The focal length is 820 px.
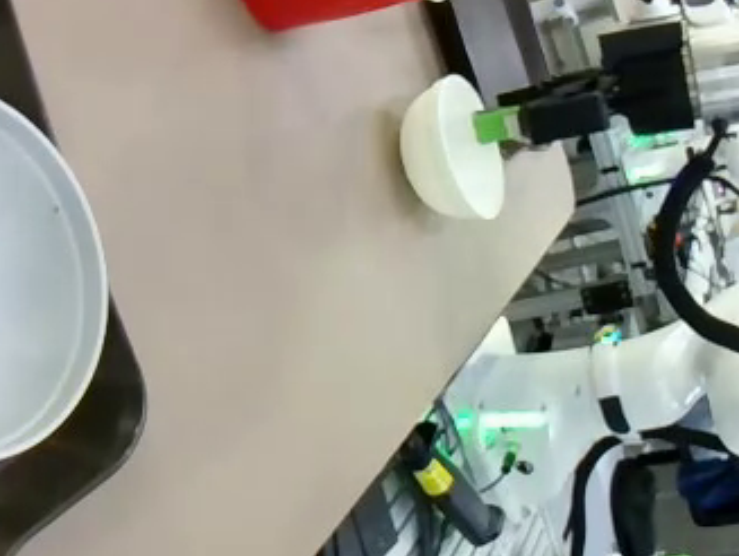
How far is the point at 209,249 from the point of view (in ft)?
1.413

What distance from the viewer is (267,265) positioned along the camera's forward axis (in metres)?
0.475

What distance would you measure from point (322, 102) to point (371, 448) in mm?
240

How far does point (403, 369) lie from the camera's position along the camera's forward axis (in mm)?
596

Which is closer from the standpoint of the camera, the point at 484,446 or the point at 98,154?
the point at 98,154

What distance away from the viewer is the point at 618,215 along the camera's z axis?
106.33 inches

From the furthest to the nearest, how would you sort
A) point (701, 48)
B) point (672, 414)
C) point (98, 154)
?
1. point (672, 414)
2. point (701, 48)
3. point (98, 154)

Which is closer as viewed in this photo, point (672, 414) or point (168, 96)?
point (168, 96)

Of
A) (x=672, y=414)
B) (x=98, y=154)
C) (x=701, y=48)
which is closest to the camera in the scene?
(x=98, y=154)

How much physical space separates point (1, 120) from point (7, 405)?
0.097 m

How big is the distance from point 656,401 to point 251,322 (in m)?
0.626

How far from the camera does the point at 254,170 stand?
1.570 feet

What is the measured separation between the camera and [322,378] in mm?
500

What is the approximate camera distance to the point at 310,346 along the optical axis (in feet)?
1.632

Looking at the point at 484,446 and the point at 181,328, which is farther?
the point at 484,446

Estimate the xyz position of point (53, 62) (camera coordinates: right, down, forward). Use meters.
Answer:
(-0.146, -0.100, 0.352)

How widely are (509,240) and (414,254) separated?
0.230 meters

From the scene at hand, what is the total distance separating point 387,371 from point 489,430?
1.477 feet

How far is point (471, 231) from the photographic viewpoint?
76.8 cm

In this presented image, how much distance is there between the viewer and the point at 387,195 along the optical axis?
625 millimetres

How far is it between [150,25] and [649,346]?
72.5 centimetres

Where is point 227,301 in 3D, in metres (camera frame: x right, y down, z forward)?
(-0.077, 0.013, 0.438)

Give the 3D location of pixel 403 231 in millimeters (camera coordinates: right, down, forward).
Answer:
(27, -37, 643)
